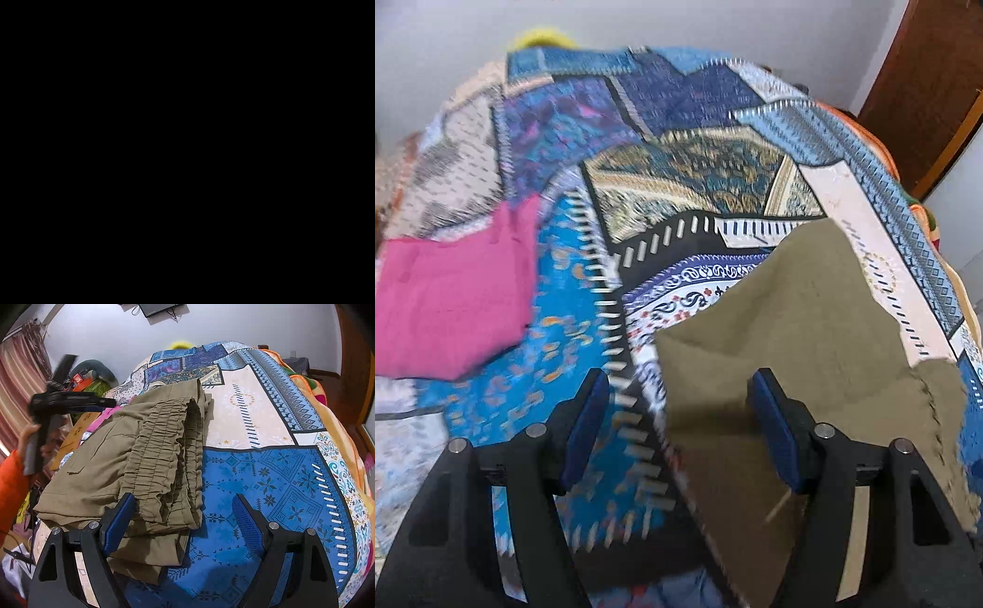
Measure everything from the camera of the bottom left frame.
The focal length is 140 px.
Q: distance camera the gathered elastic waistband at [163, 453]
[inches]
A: 5 inches from the camera.
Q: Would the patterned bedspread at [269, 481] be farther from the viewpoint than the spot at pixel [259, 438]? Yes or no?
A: no
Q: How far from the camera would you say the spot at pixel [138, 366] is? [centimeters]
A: Estimated at 72 centimeters.
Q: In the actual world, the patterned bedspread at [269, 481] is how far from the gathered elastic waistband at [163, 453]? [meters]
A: The distance is about 0.12 meters.
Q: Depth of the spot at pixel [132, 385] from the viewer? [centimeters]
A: The spot at pixel [132, 385] sits about 64 centimeters away.
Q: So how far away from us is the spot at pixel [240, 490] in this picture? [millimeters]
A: The camera is 148 millimeters from the spot at pixel [240, 490].
